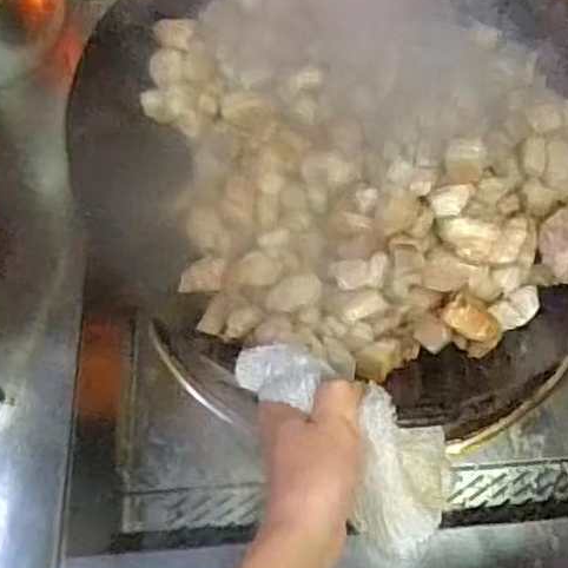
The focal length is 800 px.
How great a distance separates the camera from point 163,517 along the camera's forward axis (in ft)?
2.310

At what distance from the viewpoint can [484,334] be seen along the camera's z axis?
1.959 feet

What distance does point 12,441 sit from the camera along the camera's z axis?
0.712 m

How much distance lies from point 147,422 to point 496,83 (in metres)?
0.438

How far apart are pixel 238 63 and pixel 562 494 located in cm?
48.2

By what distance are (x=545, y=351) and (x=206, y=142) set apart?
350 millimetres

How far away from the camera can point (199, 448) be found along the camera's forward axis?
2.445 ft

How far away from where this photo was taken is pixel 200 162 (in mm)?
705

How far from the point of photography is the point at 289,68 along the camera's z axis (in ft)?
2.352

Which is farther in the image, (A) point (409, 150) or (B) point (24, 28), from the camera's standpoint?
(B) point (24, 28)

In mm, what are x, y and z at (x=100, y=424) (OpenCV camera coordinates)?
(-158, 123, 713)

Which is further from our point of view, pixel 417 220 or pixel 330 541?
pixel 417 220

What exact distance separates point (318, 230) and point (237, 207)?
0.241 feet

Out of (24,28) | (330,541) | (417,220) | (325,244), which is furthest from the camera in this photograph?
(24,28)

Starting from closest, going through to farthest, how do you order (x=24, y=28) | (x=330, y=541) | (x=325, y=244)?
(x=330, y=541) < (x=325, y=244) < (x=24, y=28)

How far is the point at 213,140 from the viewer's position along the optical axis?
2.330ft

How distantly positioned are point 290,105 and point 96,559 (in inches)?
16.14

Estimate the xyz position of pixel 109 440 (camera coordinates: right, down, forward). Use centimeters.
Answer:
(-15.1, 13.7, 71.4)

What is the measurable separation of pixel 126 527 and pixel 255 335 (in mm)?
228

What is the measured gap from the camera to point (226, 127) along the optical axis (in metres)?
0.713

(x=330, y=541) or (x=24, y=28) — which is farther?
(x=24, y=28)

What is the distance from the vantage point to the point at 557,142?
0.663m

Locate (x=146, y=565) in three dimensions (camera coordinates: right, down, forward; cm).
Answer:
(-10.7, 22.2, 64.1)
